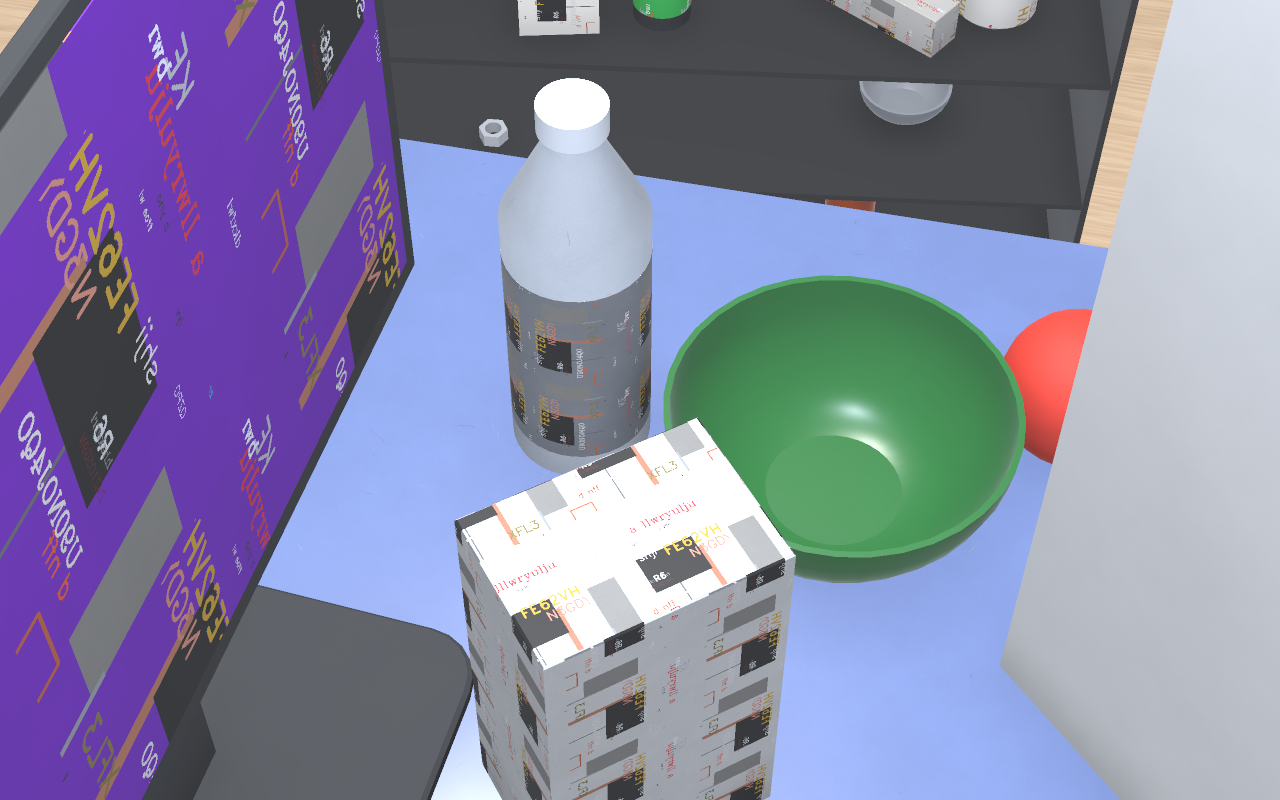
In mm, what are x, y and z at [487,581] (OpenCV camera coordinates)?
(-52, 62, 703)

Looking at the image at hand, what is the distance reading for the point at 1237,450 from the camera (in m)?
0.666

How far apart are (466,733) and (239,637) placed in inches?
4.24

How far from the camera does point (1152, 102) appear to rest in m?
0.626

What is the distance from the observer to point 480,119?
2091 millimetres

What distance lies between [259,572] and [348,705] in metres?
0.077

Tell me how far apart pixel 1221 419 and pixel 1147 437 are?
44 millimetres

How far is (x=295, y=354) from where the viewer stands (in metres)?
0.801

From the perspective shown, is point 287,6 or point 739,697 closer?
point 287,6

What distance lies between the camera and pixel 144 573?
703mm

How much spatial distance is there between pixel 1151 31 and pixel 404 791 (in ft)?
6.050

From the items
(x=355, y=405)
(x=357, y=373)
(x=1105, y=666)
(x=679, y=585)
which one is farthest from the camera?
(x=355, y=405)

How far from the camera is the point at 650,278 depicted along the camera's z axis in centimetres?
87.8

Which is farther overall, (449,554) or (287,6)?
(449,554)

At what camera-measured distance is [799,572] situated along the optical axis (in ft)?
2.829

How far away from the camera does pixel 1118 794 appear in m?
0.840

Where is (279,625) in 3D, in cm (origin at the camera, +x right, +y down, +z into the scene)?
(-15.5, 9.7, 88.1)

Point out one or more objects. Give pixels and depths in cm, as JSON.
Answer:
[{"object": "box", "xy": [629, 629], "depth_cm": 68.6}]
